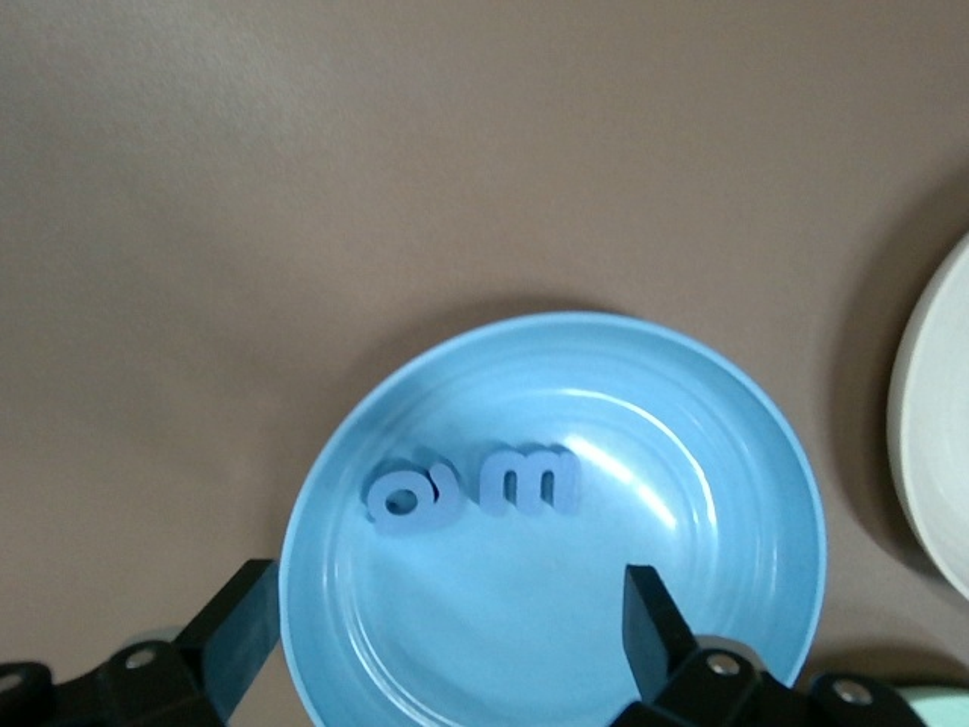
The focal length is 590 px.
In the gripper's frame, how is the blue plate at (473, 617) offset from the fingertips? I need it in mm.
right by 4 / down by 36 / forward by 55
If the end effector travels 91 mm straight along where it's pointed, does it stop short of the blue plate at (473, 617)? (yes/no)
no
